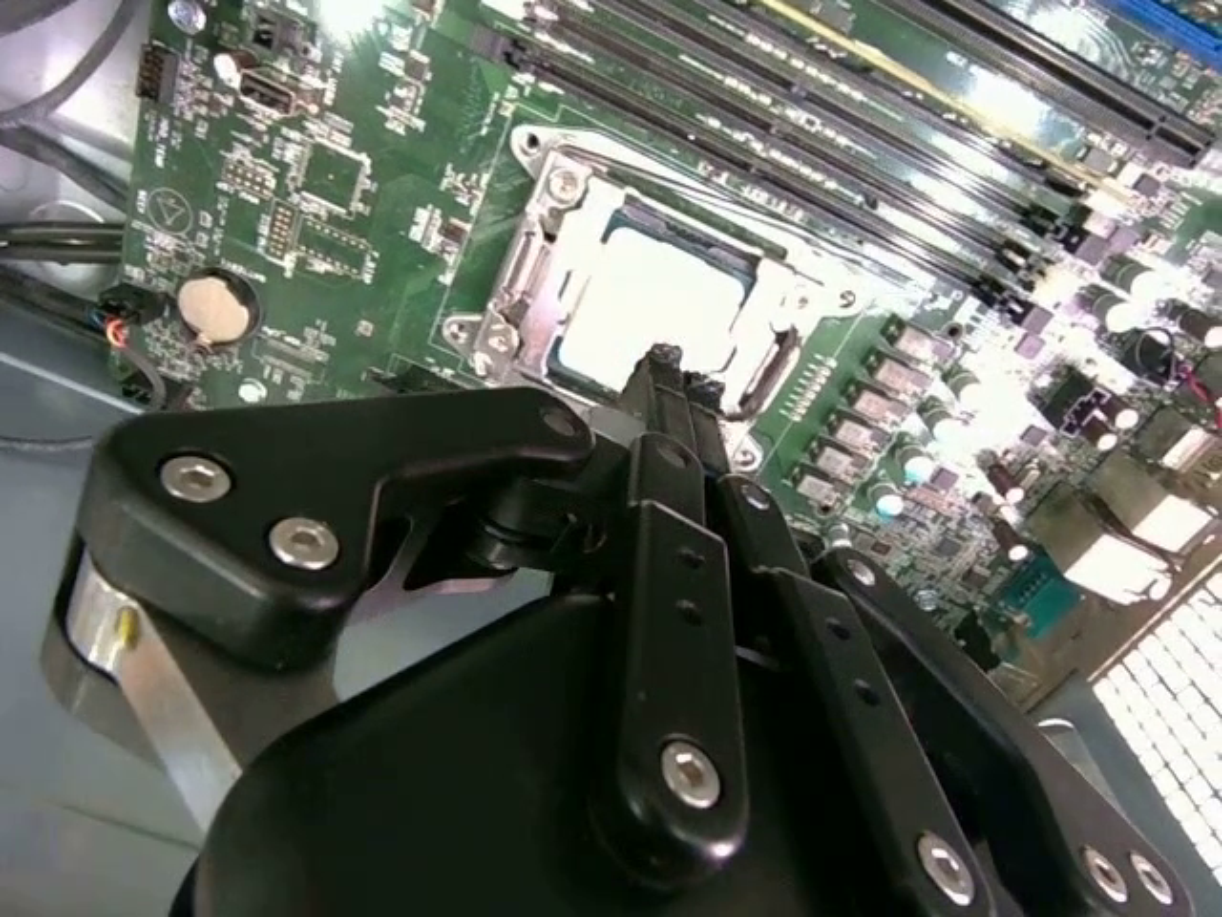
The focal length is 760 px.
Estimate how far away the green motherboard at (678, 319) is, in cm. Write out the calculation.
Physical span ≈ 29.3 cm
Endpoints: (161, 319), (1207, 319)
Apparent span = 1207 - 161 = 1046 px
Distance = focal length * physical span / apparent span = 760 * 29.3 / 1046 = 21.3 cm
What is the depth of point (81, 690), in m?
0.08
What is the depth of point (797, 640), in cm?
8.9
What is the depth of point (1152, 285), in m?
0.19
